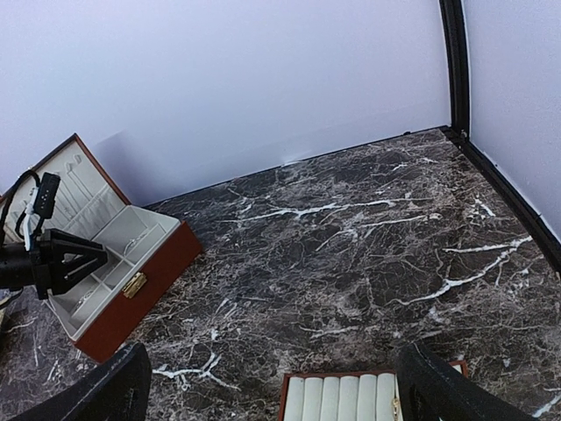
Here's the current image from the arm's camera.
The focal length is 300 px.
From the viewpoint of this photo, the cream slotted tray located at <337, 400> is 20.5 cm away.
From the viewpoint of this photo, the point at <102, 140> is 55.7 cm away.
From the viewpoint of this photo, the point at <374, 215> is 38.1 cm away.
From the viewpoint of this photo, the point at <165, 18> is 41.4 cm away.
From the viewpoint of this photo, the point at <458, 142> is 46.4 cm away.
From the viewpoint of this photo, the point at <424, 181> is 39.7 cm away.
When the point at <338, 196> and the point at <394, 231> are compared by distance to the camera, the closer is the point at <394, 231>.
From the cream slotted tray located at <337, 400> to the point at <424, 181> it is 32.1 cm.
